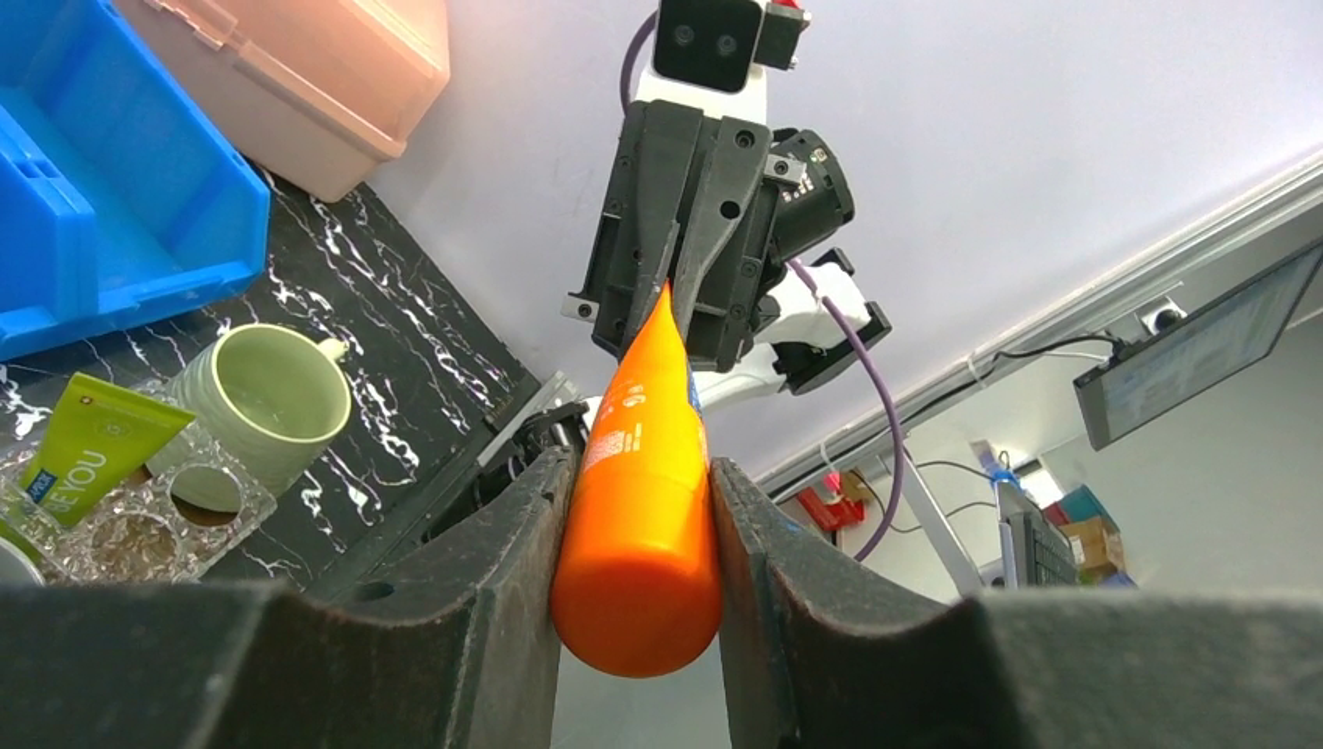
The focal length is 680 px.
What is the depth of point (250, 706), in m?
0.031
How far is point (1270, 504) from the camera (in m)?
2.663
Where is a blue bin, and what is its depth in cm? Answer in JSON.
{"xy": [134, 202], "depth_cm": 53.7}
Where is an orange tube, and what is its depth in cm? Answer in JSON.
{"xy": [635, 589], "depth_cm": 9.6}
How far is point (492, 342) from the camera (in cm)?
86.5
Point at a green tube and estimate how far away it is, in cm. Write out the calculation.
Position in the image: (113, 428)
Edge pixels: (57, 401), (129, 473)
Size in the image = sqrt((129 - 57)^2 + (473 - 401)^2) = 102 px
Actual size: about 4.4 cm
Distance = focal length * actual size / size in the image = 680 * 4.4 / 102 = 29.3 cm
